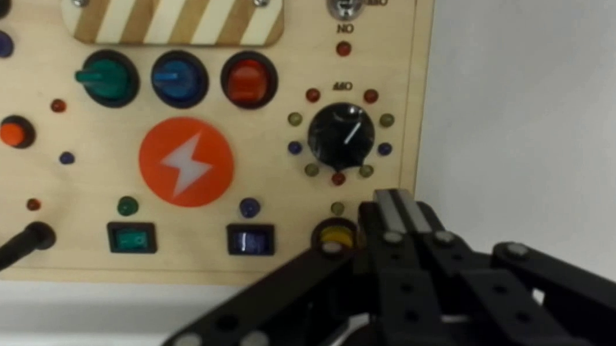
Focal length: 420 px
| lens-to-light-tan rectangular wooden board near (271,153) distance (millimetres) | 175 |
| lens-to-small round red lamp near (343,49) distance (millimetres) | 160 |
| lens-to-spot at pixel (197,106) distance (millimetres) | 170 |
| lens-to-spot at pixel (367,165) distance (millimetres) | 174 |
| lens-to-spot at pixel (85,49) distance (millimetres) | 166 |
